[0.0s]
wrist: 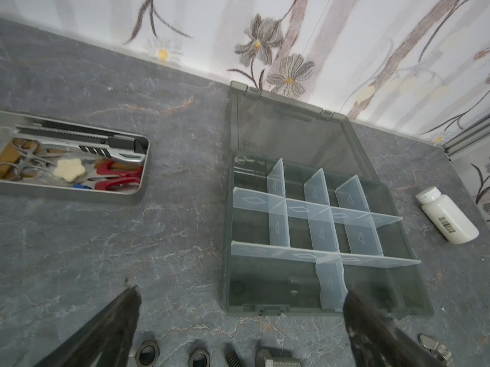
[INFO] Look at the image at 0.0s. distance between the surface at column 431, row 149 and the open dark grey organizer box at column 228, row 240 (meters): 0.683
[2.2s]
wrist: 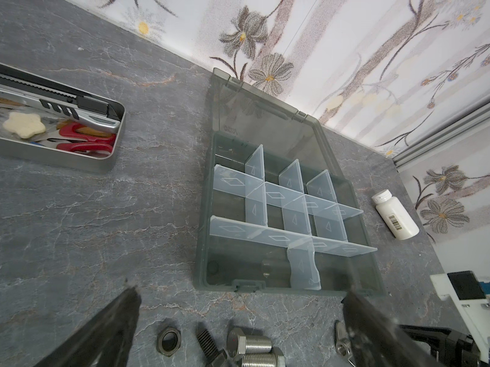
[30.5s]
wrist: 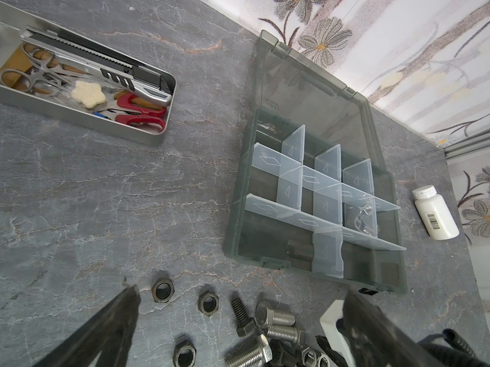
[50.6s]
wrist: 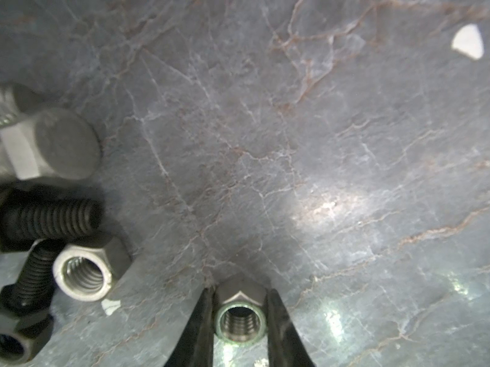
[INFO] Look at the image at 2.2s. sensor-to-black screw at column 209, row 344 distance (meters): 0.206
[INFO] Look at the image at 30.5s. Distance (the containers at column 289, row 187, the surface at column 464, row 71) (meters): 0.539
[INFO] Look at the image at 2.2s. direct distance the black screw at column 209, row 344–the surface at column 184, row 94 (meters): 0.349
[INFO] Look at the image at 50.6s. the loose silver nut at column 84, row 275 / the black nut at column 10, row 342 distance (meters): 0.053
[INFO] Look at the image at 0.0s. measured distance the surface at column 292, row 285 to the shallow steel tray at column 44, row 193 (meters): 0.325
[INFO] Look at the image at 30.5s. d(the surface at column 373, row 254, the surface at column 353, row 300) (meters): 0.354
